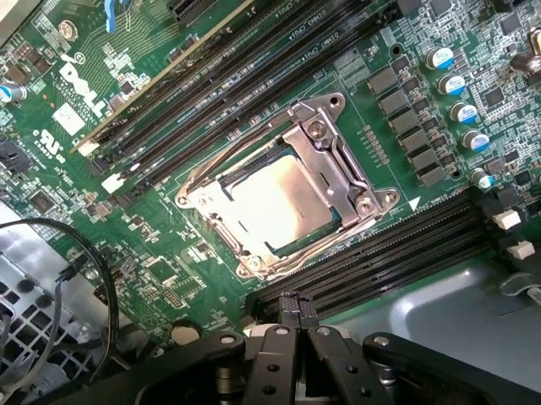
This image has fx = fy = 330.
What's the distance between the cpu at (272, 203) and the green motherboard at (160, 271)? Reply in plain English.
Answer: Estimated: 0.091 m.
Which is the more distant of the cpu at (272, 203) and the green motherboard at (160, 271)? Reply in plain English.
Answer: Farther: the green motherboard
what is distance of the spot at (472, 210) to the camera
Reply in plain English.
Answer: 0.162 m from the camera.
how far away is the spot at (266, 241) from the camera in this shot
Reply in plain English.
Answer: Looks like 0.180 m.
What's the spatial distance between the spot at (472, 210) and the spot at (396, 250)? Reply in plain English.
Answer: I get 0.042 m.
